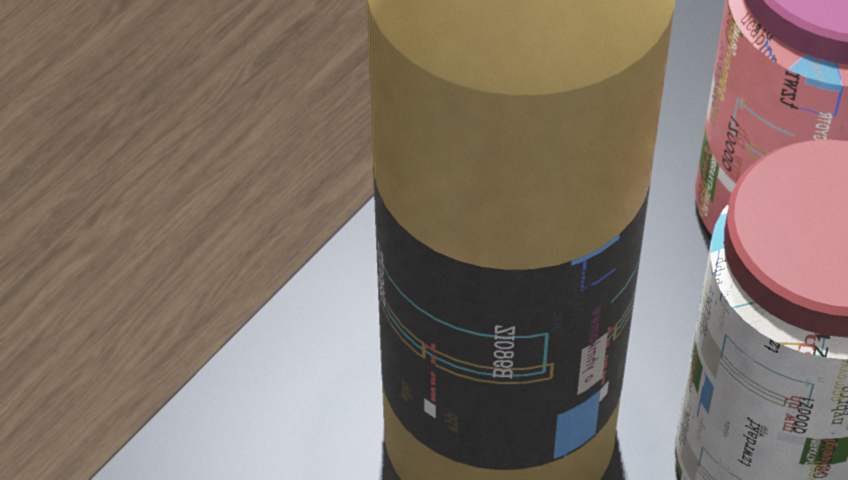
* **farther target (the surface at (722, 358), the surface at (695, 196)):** The surface at (695, 196).
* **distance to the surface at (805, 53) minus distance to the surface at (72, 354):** -113.1 centimeters.
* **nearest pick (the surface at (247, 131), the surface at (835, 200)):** The surface at (835, 200).
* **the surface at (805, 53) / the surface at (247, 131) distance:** 134.4 centimeters.
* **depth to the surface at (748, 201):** 60.1 centimeters.
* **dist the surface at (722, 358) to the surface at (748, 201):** 5.5 centimeters.
